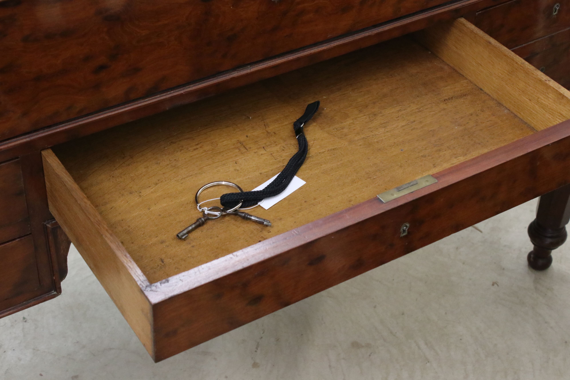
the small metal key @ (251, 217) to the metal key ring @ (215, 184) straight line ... 7 cm
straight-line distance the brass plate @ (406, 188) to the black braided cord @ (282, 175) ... 15 cm
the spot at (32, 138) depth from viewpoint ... 111 cm
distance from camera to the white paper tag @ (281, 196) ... 119 cm
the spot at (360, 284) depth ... 160 cm
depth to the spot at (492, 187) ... 114 cm
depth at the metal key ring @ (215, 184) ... 120 cm
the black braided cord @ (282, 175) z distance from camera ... 119 cm
